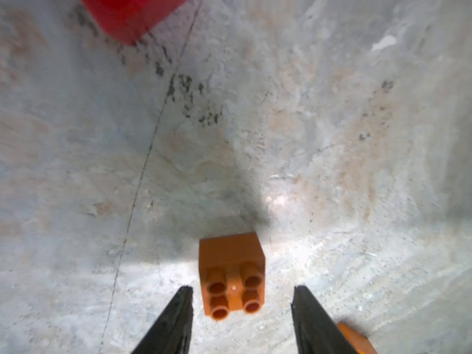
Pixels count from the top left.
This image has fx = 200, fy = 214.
To grasp the small orange lego brick located at (231,256), the gripper must open about 0.03 m.
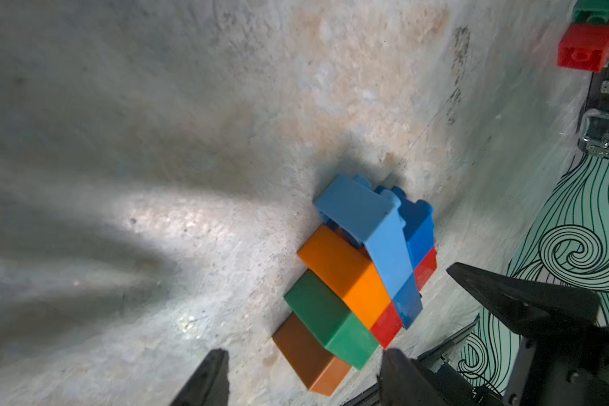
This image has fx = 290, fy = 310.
To grasp the orange brick located at (342,267), the gripper must open about 0.02 m.
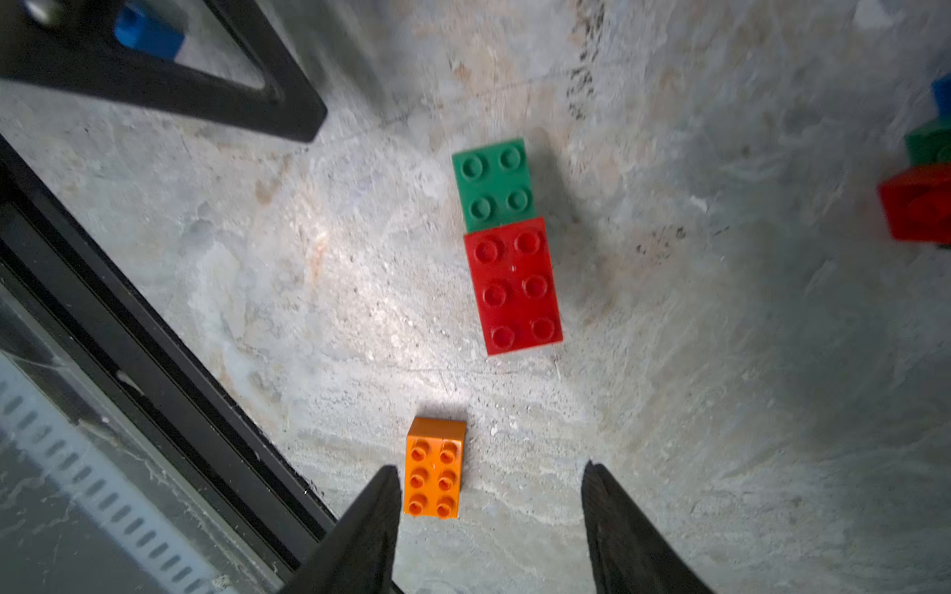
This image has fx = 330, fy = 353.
To grasp the red lego brick located at (506,252), the gripper must open about 0.03 m.
